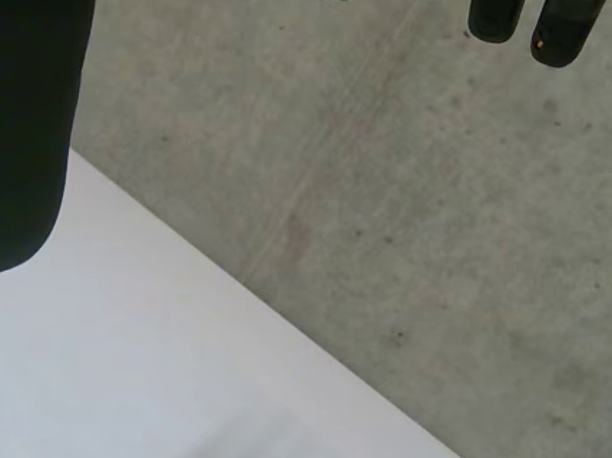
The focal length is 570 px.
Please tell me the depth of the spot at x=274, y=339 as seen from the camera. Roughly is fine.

approximately 0.70 m

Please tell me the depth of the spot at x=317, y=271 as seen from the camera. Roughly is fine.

approximately 0.75 m

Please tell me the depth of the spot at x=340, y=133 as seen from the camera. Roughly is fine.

approximately 0.72 m

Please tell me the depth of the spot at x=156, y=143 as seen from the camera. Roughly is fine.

approximately 0.82 m

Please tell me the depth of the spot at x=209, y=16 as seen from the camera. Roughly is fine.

approximately 0.77 m

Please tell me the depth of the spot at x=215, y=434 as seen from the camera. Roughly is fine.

approximately 0.49 m

